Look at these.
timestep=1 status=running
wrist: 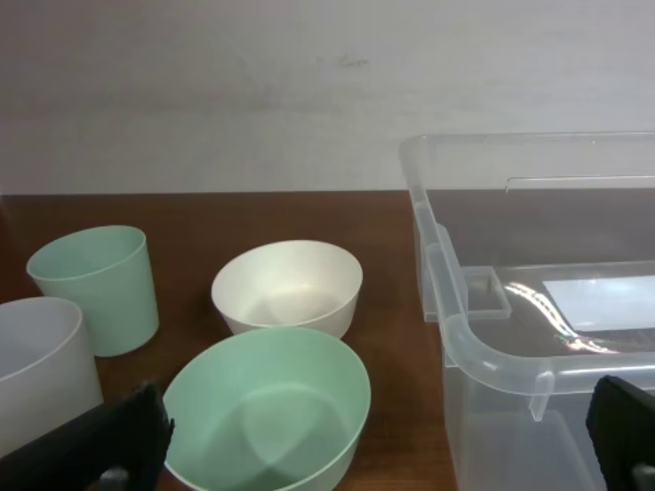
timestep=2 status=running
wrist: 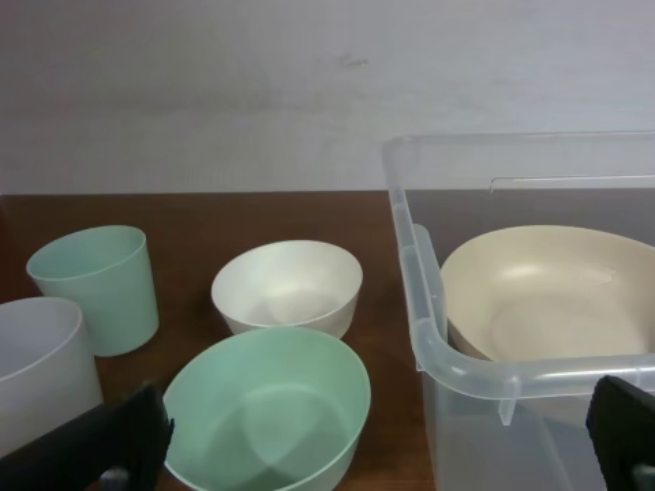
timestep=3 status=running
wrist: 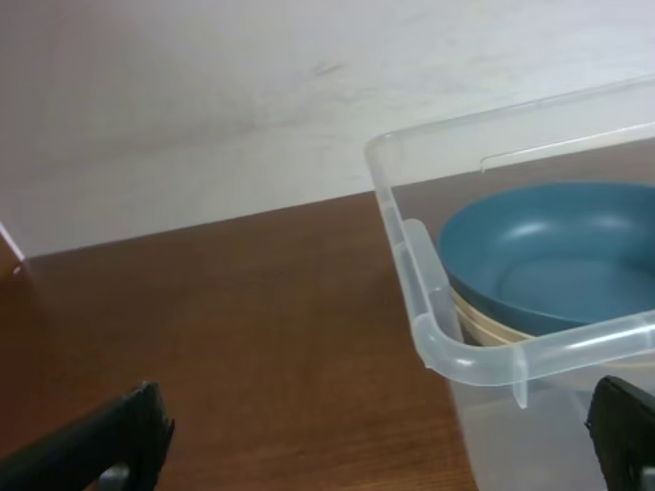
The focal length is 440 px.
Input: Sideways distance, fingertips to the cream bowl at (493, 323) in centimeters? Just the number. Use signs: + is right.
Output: +6.4
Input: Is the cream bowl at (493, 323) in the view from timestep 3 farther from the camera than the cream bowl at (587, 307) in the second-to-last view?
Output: No.
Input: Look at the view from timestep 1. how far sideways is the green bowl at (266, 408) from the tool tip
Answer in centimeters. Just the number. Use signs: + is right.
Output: -7.9
